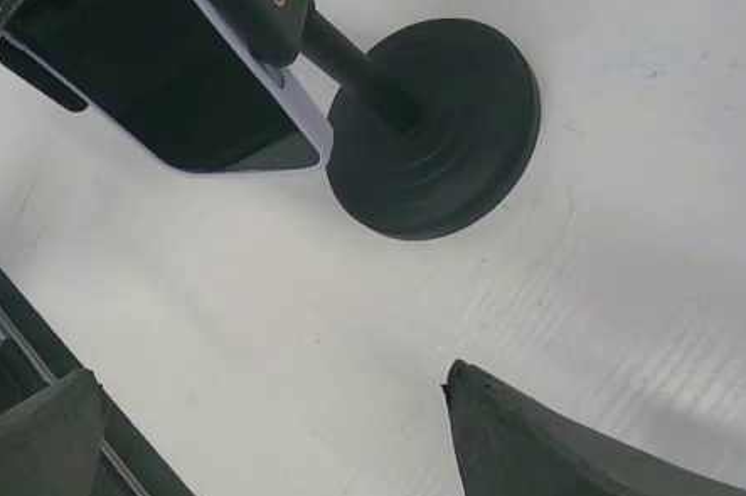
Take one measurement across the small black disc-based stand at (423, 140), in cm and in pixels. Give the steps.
Physical size: about 11.0 cm
Edge pixels: (360, 222), (505, 37)
Size in the image = sqrt((505 - 360)^2 + (222 - 37)^2) = 235 px
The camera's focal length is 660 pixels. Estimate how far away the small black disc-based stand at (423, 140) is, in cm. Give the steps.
Depth = focal length * physical size / size in the image = 660 * 11.0 / 235 = 30.9 cm
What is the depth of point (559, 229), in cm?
28.7
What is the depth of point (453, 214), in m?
0.308
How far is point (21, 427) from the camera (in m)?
0.105
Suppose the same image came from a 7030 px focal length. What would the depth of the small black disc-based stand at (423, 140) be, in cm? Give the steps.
Depth = focal length * physical size / size in the image = 7030 * 11.0 / 235 = 329.1 cm
